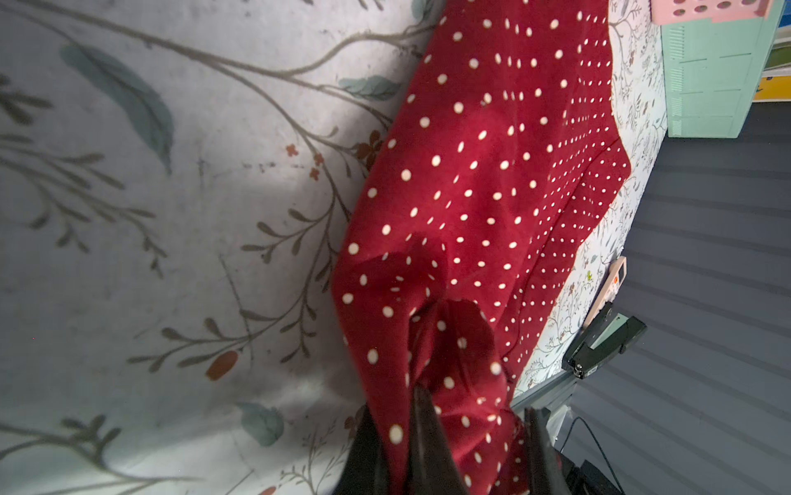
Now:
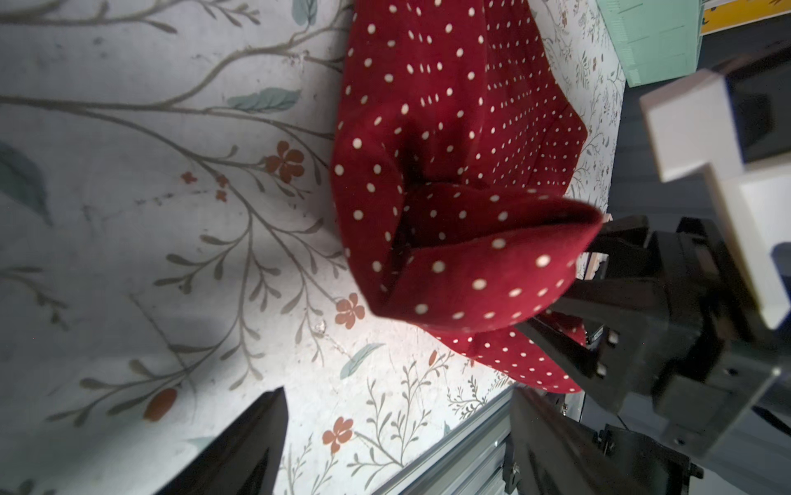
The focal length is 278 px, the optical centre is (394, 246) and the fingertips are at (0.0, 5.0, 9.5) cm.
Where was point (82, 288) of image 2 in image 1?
[182, 241]
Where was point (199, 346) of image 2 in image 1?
[265, 315]
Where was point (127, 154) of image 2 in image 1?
[246, 116]
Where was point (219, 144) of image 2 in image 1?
[323, 122]
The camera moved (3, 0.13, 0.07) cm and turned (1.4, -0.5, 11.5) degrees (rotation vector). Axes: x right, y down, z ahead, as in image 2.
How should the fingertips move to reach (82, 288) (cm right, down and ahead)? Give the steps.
In image 1: (182, 241)
Lens distortion: small
With the camera's turn undone = (182, 241) rotated by (-1.4, 0.5, -11.5) degrees = (189, 290)
Shift in x = 189 − 82 = 107 px
Pixels from centre = 189 − 394 = -205 px
Depth = (focal length × move right − pixels from centre × move ahead) / shift = (278 × 3 − (-205) × 0.07) / 107 = (834 − (-14.35)) / 107 = 848.35 / 107 = 7.9 cm
Right of the camera = (x − centre x) × depth / focal length = (82 − 394) × 7.9 / 278 = -8.9 cm
Down from the camera = (y − centre y) × depth / focal length = (288 − 246) × 7.9 / 278 = 1.2 cm
From the fingertips = (right, down, depth) − fingertips = (-8.9, 1.2, 7.9) − (0.0, 5.0, 9.5) = (-8.9, -3.8, -1.6) cm
Between the fingers? no
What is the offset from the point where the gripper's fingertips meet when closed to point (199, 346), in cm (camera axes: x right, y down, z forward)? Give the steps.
In image 1: (265, 315)
Lens distortion: small
With the camera's turn undone = (265, 315) rotated by (-1.4, 0.5, -11.5) degrees = (284, 346)
Shift in x = 284 − 199 = 85 px
Pixels from centre = 284 − 394 = -110 px
Depth = (focal length × move right − pixels from centre × move ahead) / shift = (278 × 3 − (-110) × 0.07) / 85 = (834 − (-7.7)) / 85 = 841.7 / 85 = 9.9 cm
Right of the camera ≈ -7.0 cm
Down from the camera ≈ 3.3 cm
From the fingertips = (right, down, depth) − fingertips = (-7.0, 3.3, 9.9) − (0.0, 5.0, 9.5) = (-7.0, -1.7, 0.4) cm
Between the fingers? no
